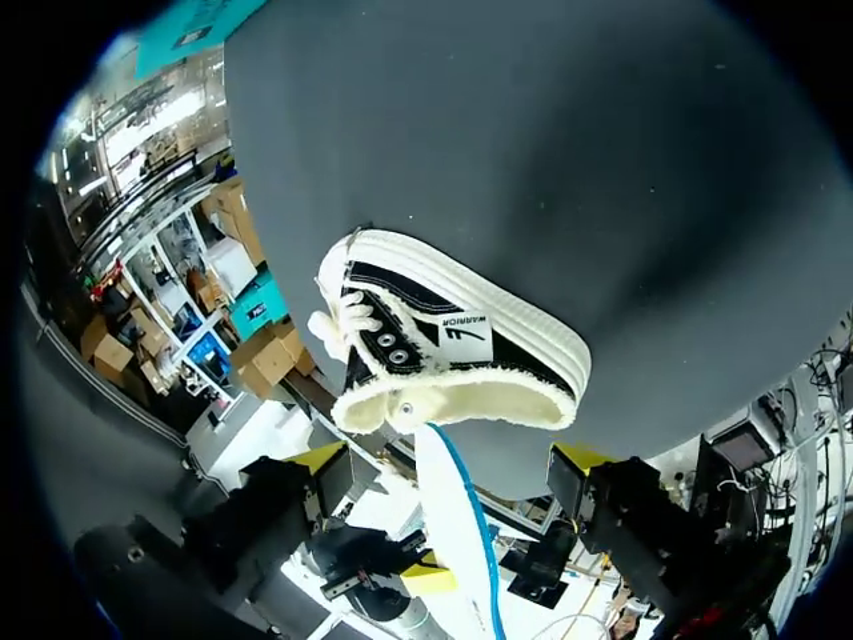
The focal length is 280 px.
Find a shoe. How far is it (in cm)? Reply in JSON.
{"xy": [447, 340], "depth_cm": 17.7}
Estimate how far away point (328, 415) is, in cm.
183.1
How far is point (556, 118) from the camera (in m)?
0.098
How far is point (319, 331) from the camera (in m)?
0.211
